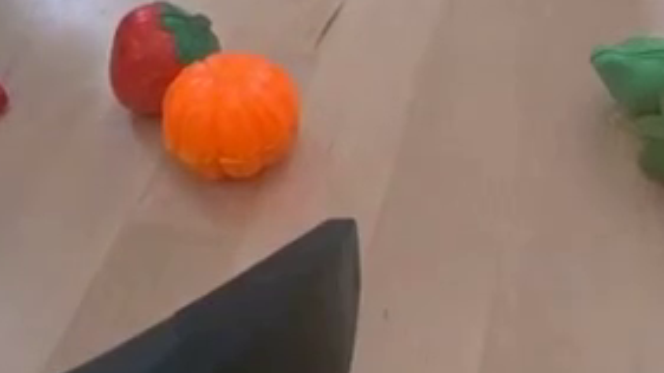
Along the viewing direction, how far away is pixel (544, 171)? About 11.6 in.
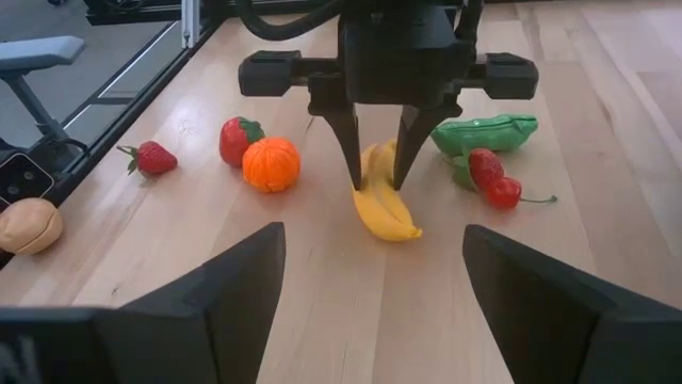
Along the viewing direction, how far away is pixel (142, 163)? About 13.5 in.
